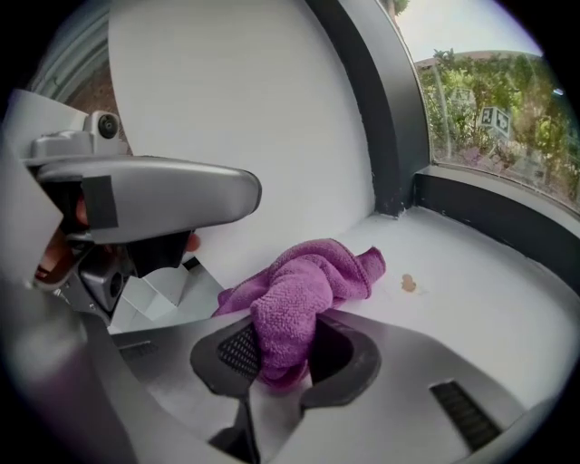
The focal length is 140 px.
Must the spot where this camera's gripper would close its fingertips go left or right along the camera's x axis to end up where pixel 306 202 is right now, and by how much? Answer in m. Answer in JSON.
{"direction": "right", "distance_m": 0.026}

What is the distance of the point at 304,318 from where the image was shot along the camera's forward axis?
68 mm

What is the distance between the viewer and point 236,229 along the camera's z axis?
14.4 centimetres

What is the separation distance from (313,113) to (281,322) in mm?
188

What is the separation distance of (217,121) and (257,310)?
15.7cm

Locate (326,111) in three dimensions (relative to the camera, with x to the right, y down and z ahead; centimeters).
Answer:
(4.1, -14.1, 12.0)

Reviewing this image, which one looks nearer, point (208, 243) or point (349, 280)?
point (349, 280)

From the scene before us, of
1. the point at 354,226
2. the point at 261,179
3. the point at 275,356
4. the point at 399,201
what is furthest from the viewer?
the point at 354,226

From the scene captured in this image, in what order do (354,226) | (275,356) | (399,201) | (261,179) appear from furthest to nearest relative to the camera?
(354,226), (399,201), (261,179), (275,356)

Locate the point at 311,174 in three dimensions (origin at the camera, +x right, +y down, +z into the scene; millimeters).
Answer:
(24, -70, 146)

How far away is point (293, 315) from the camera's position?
0.067m

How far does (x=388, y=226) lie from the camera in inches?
6.52

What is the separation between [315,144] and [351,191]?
3.09 inches

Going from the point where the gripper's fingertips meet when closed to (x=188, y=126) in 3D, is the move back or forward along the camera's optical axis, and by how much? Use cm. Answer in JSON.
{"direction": "back", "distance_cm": 2.0}

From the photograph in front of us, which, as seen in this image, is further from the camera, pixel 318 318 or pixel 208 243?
pixel 208 243

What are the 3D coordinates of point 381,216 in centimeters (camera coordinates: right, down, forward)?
(14.0, -3.1, 18.8)

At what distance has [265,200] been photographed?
0.142 meters

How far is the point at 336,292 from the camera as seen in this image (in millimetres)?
98

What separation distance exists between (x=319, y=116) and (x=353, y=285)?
0.174 meters

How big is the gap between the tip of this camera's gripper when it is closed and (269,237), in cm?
7.7

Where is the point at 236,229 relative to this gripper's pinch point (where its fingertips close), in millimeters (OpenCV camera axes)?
(-52, -60, 38)

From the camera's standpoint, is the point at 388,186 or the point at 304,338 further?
the point at 388,186

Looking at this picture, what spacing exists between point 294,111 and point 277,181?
78 millimetres

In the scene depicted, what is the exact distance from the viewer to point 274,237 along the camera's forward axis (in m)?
0.163

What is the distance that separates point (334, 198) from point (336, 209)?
0.055 feet

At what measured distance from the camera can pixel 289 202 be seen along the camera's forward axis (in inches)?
5.97

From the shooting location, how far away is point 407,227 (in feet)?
0.484
